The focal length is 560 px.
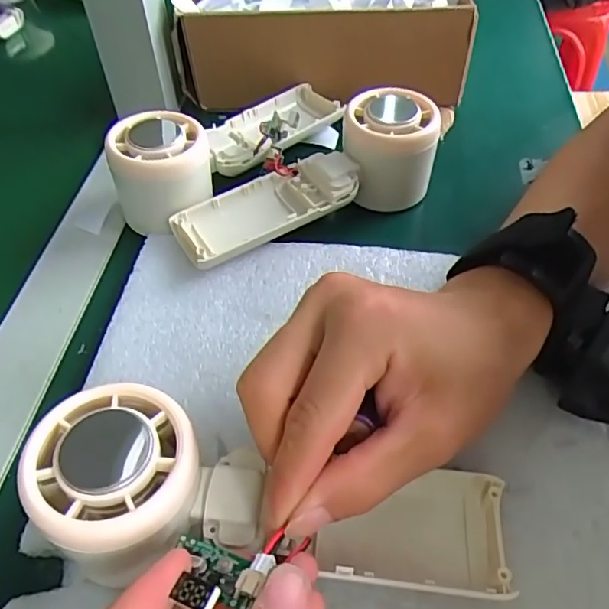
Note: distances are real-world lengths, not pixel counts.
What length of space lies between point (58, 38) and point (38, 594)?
58.3 centimetres

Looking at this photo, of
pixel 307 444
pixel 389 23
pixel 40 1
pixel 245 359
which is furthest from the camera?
pixel 40 1

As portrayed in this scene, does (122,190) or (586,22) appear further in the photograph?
(586,22)

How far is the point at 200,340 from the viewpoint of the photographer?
0.910 feet

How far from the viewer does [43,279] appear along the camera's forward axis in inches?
12.31

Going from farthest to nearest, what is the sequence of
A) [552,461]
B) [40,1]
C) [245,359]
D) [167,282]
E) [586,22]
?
[586,22]
[40,1]
[167,282]
[245,359]
[552,461]

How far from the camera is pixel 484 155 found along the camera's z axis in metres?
0.389

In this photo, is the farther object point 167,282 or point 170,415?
point 167,282

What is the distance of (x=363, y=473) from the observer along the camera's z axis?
17.7 centimetres

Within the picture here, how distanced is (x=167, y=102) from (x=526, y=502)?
0.350m

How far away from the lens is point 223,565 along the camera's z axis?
0.173 m

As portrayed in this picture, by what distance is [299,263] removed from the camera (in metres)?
0.307

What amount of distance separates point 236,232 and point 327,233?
0.055 meters

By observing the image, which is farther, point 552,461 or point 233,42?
point 233,42

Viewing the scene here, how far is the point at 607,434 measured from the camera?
241mm

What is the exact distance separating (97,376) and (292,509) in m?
0.133

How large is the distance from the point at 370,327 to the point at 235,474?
0.075 meters

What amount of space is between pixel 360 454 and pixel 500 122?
318 millimetres

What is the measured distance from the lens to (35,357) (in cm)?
28.3

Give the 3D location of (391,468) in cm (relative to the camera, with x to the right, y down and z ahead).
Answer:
(2.8, 5.2, 17.8)

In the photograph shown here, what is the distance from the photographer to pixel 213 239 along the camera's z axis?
325 millimetres

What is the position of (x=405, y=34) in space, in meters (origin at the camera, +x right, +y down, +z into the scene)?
(0.066, -0.175, 0.362)

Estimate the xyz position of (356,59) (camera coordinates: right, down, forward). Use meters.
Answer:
(0.035, -0.169, 0.383)
